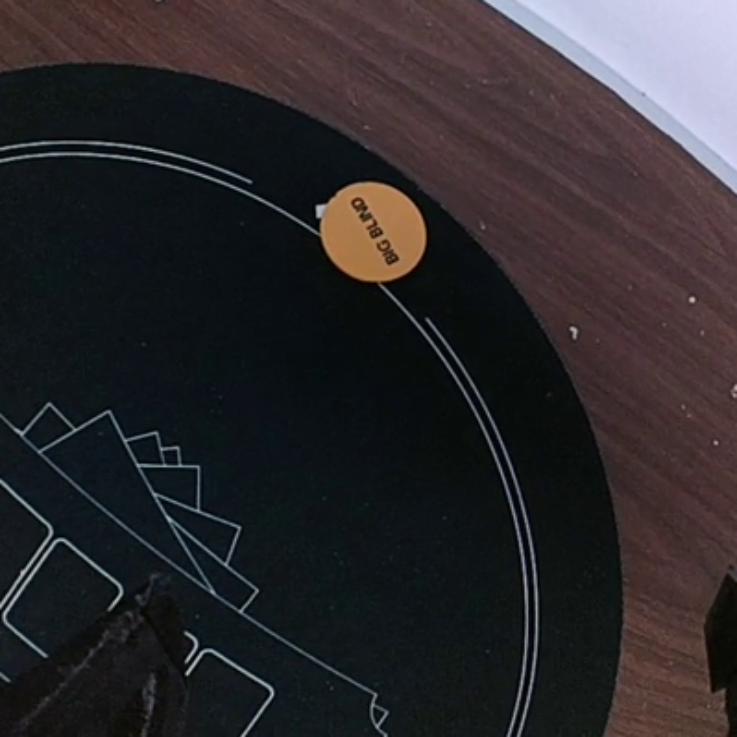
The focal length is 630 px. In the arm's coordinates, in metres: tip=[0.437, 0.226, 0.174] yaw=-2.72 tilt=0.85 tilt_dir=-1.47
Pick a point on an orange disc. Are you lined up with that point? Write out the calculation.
Orange disc: at (370, 228)
Where the gripper would land if it went straight down: (318, 566)
Offset right in the picture ≈ 0.016 m
Offset up in the picture ≈ 0.146 m
Picture right, in the arm's axes = (cos(yaw), sin(yaw)) = (cos(-2.72), sin(-2.72)) = (-0.912, -0.409)
Picture up, in the arm's axes = (-sin(yaw), cos(yaw)) = (0.409, -0.912)
Move = offset right * picture right + offset up * picture up = 0.016 * (-0.912, -0.409) + 0.146 * (0.409, -0.912) = (0.045, -0.140) m
Goal = tip + move = (0.437, 0.226) + (0.045, -0.140) = (0.482, 0.086) m
Distance to move = sqrt(0.045^2 + (-0.140)^2) = 0.147 m
Lined up (within 0.02 m)? 0.147 >= 0.02, so no
